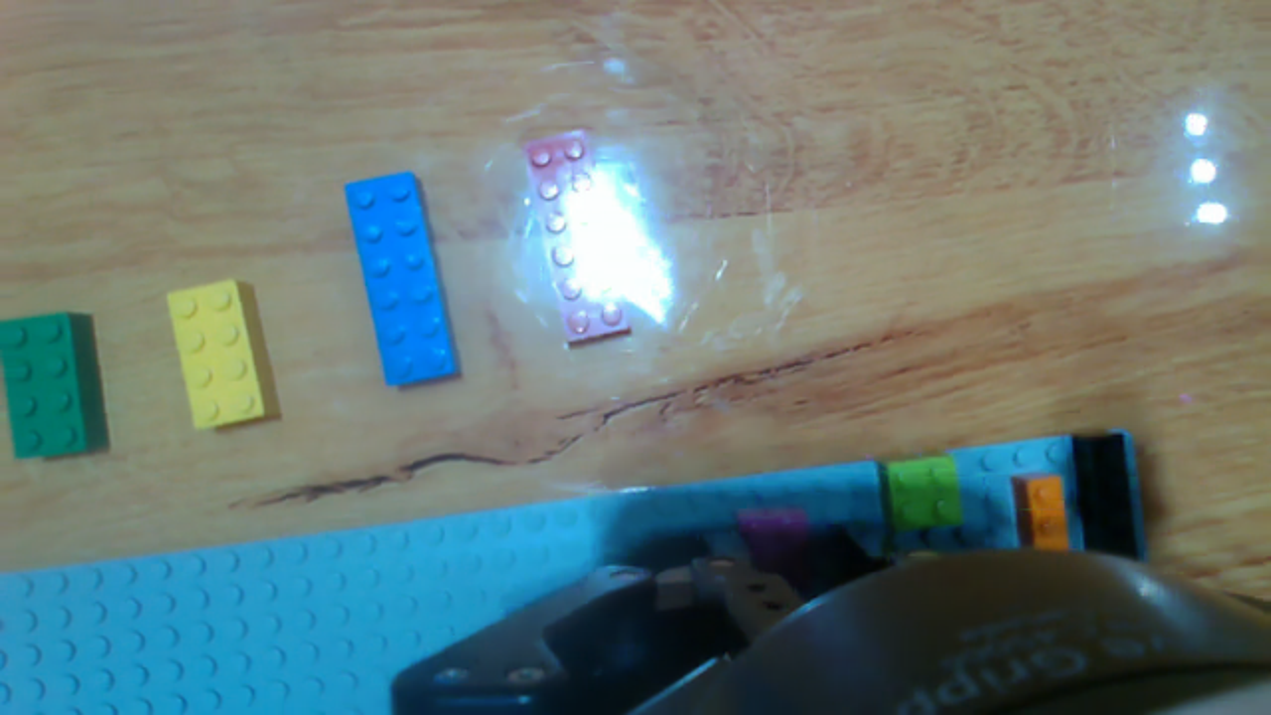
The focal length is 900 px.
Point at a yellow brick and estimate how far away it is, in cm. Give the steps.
Location: (213, 308)
Edge pixels: (208, 286), (237, 422)
Span in pixels = sqrt((237 - 208)**2 + (422 - 286)**2) = 139 px
True span ~ 3.2 cm
Distance = focal length * true span / span in pixels = 900 * 3.2 / 139 = 20.7 cm
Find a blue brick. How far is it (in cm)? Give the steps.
Location: (386, 199)
Edge pixels: (379, 176), (423, 380)
Span in pixels = sqrt((423 - 379)**2 + (380 - 176)**2) = 209 px
True span ~ 4.9 cm
Distance = focal length * true span / span in pixels = 900 * 4.9 / 209 = 21.1 cm
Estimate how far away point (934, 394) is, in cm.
22.4
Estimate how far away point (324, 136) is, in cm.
21.9
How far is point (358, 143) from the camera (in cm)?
21.9
